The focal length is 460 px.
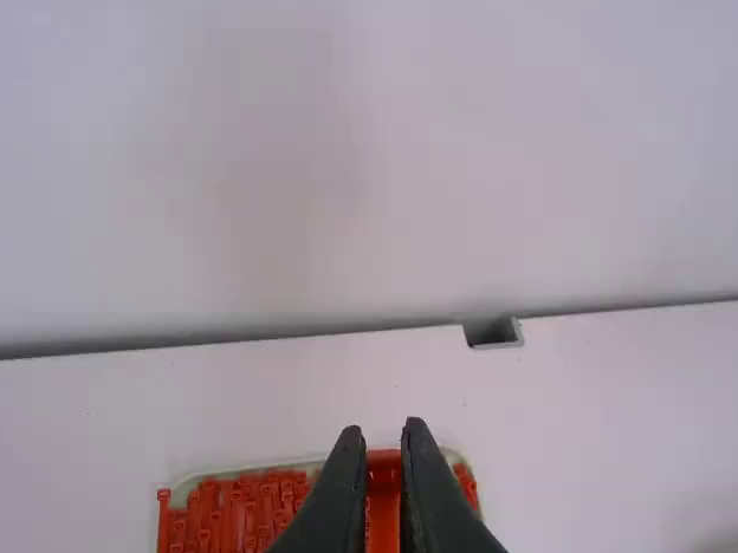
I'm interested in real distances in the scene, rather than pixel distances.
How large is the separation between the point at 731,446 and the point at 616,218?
11.26 inches

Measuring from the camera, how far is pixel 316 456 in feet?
1.32

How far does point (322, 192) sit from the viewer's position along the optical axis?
334 millimetres

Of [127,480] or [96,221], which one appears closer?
[96,221]

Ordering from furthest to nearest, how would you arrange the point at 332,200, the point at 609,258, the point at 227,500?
1. the point at 609,258
2. the point at 227,500
3. the point at 332,200

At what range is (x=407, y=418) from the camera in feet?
1.41

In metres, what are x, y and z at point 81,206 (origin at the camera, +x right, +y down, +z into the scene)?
(-0.192, -0.047, 0.311)

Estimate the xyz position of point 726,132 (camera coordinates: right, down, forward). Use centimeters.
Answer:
(27.2, -11.0, 34.0)

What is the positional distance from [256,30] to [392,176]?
0.434 feet

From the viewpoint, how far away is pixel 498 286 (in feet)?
1.58

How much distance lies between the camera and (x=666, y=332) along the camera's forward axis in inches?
21.10

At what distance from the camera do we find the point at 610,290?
53.0cm

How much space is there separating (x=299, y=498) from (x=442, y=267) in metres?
0.24

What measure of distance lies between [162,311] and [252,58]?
267mm

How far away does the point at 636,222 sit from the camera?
0.42 metres

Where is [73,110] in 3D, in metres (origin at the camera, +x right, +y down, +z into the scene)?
(-0.161, -0.091, 0.255)

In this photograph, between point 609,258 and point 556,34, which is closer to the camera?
point 556,34

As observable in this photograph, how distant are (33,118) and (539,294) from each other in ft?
1.53

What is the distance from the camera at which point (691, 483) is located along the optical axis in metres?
0.44

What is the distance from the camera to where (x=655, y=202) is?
0.40m

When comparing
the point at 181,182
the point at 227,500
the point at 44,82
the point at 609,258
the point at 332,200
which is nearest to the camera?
the point at 44,82

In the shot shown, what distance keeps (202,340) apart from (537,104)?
38.1 centimetres
